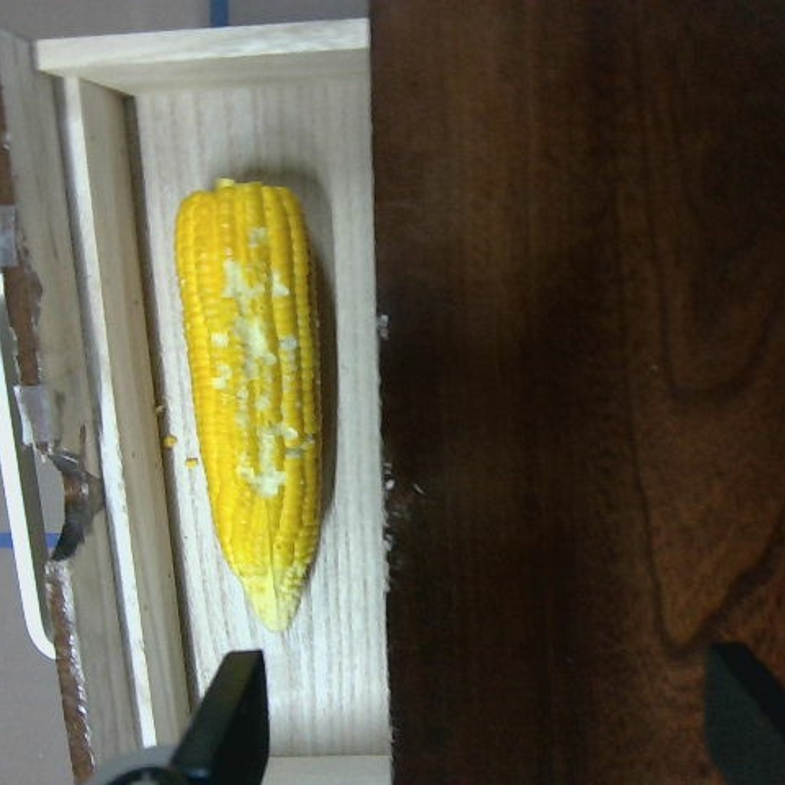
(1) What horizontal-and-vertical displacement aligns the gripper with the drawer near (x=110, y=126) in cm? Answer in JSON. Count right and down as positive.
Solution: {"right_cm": -13.5, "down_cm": -14.6}
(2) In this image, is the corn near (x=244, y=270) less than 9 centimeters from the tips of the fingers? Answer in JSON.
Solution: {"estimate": false}
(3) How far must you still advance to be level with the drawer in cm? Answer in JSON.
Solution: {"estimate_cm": 15.3}
